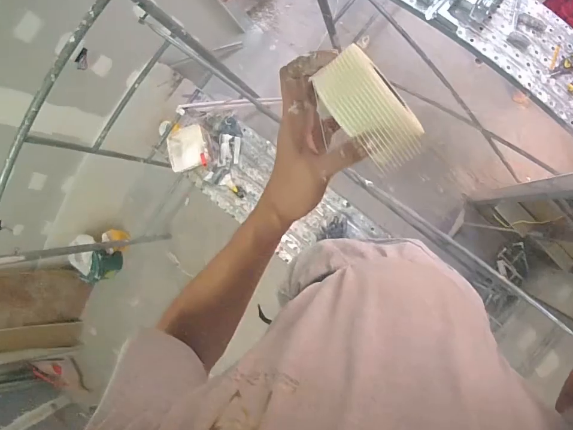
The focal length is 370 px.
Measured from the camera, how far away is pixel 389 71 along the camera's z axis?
2.170 metres

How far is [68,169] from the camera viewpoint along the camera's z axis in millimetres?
2085

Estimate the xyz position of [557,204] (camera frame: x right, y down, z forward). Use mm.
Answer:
(921, -45, 1012)

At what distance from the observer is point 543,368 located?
3.945ft

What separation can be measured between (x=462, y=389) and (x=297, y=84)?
11.98 inches

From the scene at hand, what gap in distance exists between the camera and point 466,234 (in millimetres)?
2139

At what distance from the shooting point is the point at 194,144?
1598 millimetres

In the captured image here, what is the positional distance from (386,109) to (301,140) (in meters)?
0.082

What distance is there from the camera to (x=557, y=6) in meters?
1.064

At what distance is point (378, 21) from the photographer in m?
2.138

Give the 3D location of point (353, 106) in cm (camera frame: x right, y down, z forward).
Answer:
(5.5, -9.2, 29.9)

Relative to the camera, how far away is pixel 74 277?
254.0 cm

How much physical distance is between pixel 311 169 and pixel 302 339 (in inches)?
5.99

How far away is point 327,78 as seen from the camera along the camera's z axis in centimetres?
30.5

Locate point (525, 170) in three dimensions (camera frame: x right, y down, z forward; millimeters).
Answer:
(1337, -267, 1753)
